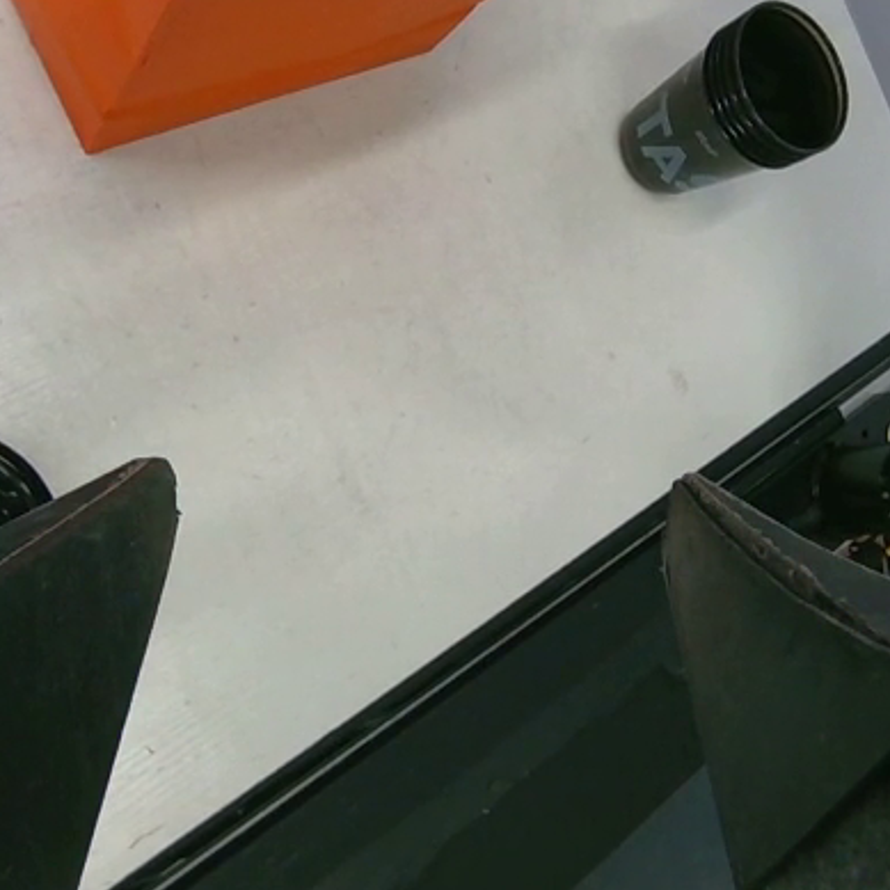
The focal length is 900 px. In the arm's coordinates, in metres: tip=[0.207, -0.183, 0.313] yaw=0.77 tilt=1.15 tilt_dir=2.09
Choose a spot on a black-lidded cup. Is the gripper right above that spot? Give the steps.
Black-lidded cup: pixel (721, 120)
Spot straight below the gripper: (117, 531)
Error right in the image ≈ 0.284 m
Error up in the image ≈ 0.229 m
Image right, in the arm's axes = (cos(yaw), sin(yaw)) = (cos(0.77), sin(0.77)) = (0.718, 0.696)
Image up, in the arm's axes = (-sin(yaw), cos(yaw)) = (-0.696, 0.718)
Move = error right × image right + error up × image up = 0.284 × (0.718, 0.696) + 0.229 × (-0.696, 0.718) = (0.045, 0.362) m
Target = tip + move = (0.207, -0.183) + (0.045, 0.362) = (0.252, 0.179) m
Distance to move = √(0.045² + 0.362²) = 0.365 m
Lined up (within 0.02 m)? 0.365 ≥ 0.02, so no
